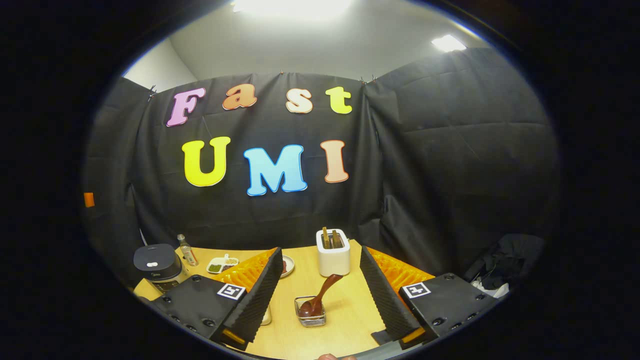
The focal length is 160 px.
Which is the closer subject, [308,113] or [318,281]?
[318,281]

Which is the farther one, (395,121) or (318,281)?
(395,121)

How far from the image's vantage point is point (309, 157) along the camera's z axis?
1074 mm

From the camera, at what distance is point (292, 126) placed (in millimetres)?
1042

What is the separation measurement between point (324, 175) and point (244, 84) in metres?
1.024

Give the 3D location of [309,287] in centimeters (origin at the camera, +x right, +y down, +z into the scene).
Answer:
(-3.5, 43.7, 48.4)

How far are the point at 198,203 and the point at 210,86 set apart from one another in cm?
101.9

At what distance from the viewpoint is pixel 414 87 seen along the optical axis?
774 mm

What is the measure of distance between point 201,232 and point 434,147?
5.276 feet

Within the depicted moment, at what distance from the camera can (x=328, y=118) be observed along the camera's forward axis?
1136 millimetres

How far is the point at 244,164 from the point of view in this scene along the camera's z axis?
0.934m

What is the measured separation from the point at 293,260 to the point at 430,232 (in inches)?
31.99

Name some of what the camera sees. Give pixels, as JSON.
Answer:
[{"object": "spoon", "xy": [320, 296]}]

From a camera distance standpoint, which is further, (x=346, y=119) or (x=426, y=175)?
(x=346, y=119)

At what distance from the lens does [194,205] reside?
815 millimetres

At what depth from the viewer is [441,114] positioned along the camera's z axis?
2.126ft

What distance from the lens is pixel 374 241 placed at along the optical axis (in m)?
1.043

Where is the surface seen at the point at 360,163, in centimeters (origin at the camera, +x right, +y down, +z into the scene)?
(30.4, -17.6, 114.9)
